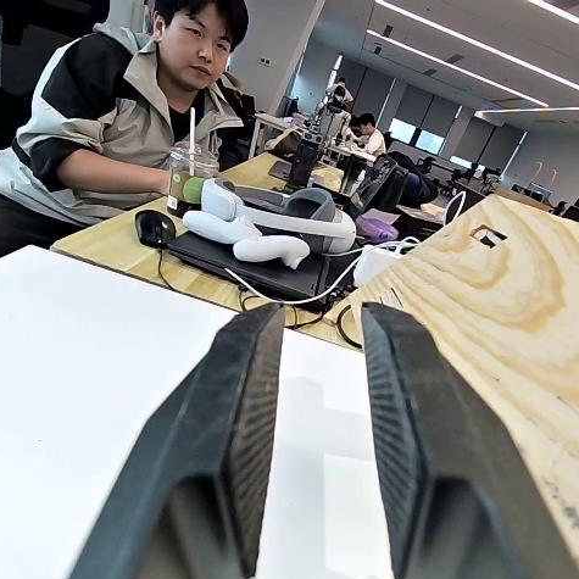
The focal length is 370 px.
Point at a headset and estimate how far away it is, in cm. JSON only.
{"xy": [310, 222], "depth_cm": 69.3}
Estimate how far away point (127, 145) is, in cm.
91.1
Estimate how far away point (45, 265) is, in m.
0.470
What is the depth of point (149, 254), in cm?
59.8
